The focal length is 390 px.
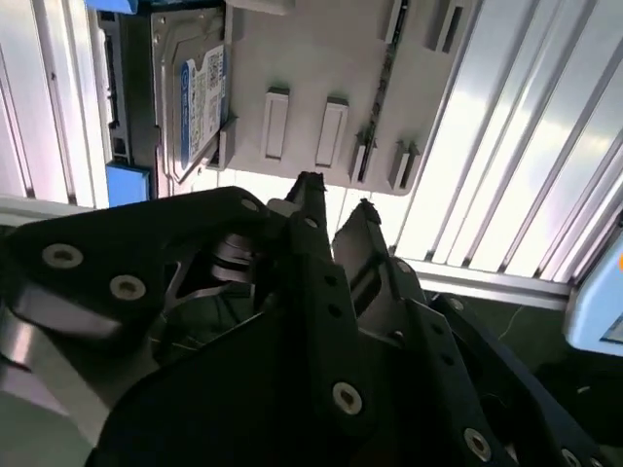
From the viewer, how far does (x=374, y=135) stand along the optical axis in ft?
0.98

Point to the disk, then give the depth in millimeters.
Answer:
[199,102], 227 millimeters

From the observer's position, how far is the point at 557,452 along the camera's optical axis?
78mm

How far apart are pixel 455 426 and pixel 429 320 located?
3.2 cm

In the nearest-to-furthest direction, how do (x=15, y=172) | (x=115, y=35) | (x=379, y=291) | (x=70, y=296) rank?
(x=70, y=296) < (x=379, y=291) < (x=115, y=35) < (x=15, y=172)

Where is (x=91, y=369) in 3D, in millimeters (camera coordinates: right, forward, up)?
(-34, 60, -22)

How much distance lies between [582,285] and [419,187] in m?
0.19

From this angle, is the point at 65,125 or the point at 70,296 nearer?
the point at 70,296

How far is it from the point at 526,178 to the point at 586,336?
0.624 ft

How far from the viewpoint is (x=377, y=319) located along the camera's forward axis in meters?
0.11

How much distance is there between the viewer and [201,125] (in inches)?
9.56

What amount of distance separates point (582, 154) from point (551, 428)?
0.33m

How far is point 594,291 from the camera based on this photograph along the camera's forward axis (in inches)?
14.61

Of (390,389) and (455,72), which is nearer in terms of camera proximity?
(390,389)

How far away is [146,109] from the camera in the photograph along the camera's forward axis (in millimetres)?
170

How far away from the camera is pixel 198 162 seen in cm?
25.0

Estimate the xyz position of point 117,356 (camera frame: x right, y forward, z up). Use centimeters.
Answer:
(-3.2, 6.4, -2.1)

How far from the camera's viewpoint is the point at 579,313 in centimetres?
38.7
